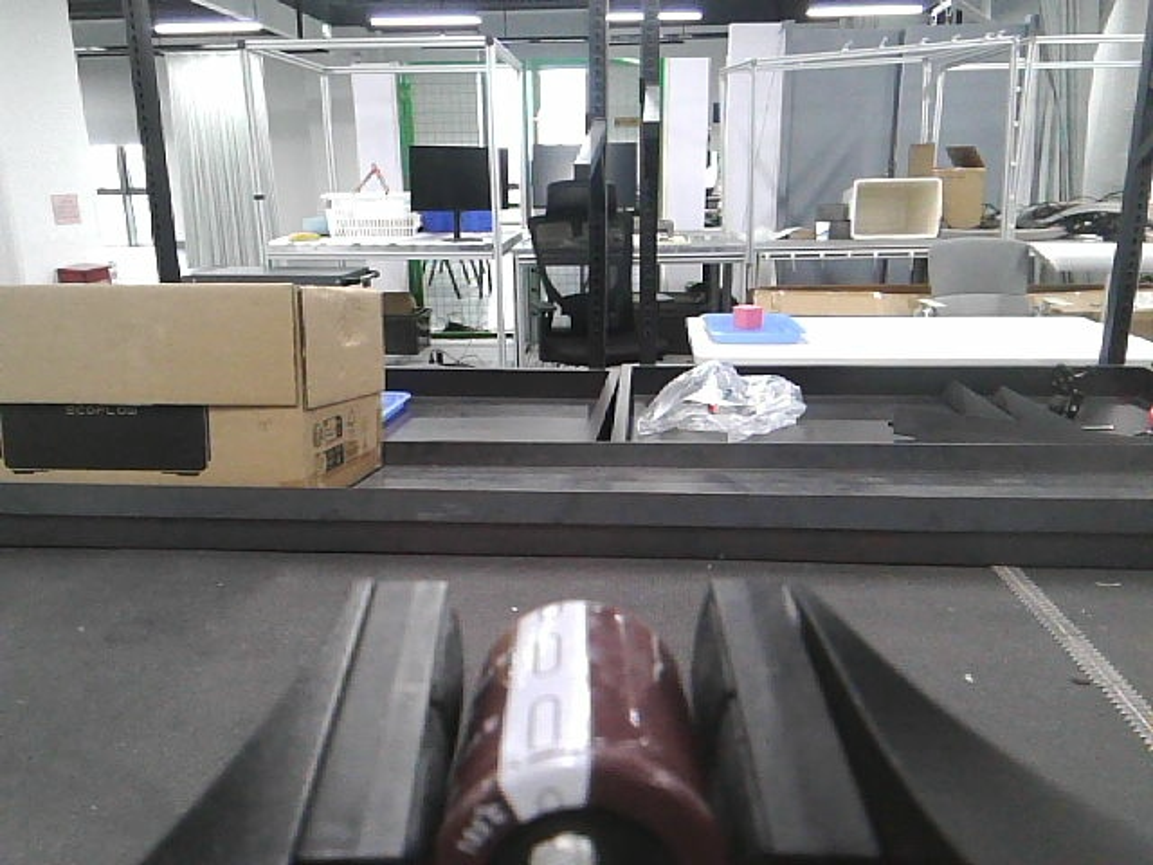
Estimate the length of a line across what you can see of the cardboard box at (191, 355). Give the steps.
Real size ≈ 21.8 cm
Opposite edges: (191, 285), (191, 483)
Size in pixels = 483 − 285 = 198 px
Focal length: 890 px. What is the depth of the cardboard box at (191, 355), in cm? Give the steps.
Depth = focal length × real size / size in pixels = 890 × 21.8 / 198 = 98.0 cm
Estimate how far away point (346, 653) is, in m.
0.09
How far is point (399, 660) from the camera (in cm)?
9.1
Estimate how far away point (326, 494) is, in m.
0.95
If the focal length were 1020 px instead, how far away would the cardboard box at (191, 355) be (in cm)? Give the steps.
Depth = focal length × real size / size in pixels = 1020 × 21.8 / 198 = 112.3 cm
